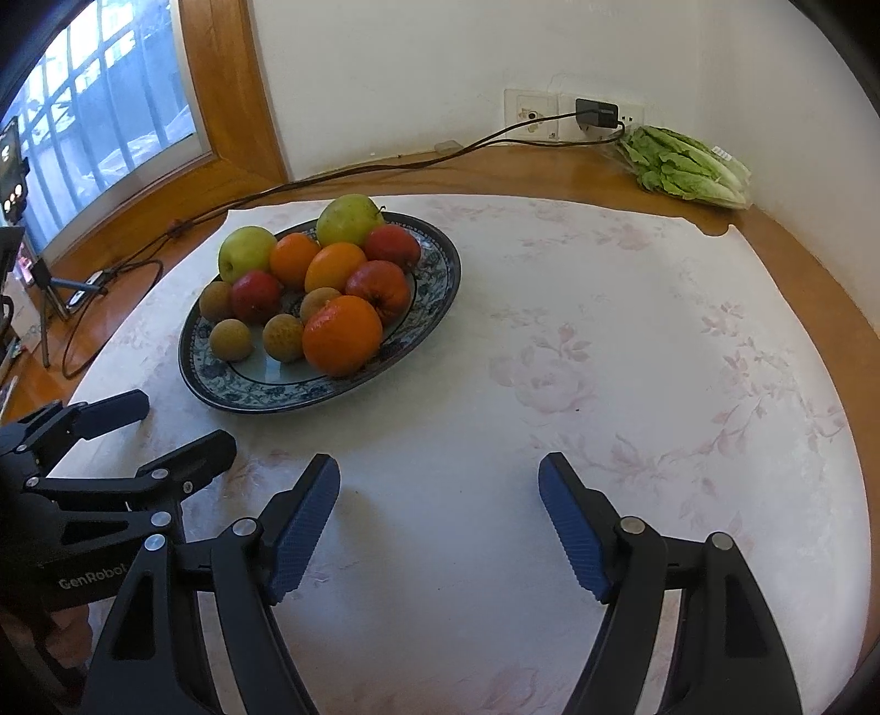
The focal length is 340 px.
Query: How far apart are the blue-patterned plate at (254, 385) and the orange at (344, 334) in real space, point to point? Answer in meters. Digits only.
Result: 0.062
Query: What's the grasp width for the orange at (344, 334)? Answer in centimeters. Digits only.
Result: 3.5
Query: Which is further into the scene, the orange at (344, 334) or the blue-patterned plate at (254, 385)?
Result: blue-patterned plate
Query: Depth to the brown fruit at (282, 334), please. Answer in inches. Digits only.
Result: 5.8
